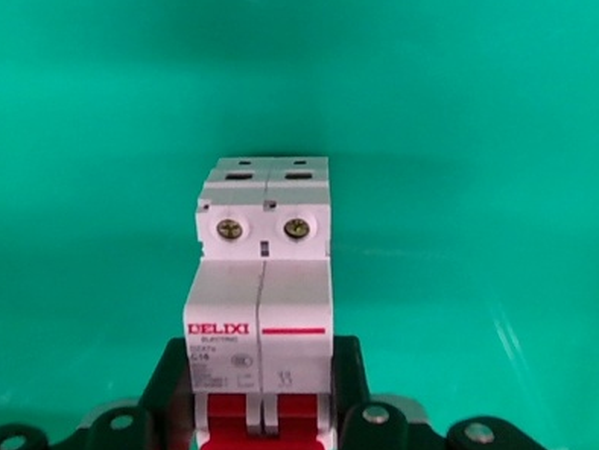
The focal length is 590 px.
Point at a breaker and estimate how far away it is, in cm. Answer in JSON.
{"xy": [259, 327], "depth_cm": 13.8}
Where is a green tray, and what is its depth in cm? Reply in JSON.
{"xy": [526, 44], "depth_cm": 18.3}
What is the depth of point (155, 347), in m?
0.234
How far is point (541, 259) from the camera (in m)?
0.210
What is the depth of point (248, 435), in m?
0.144
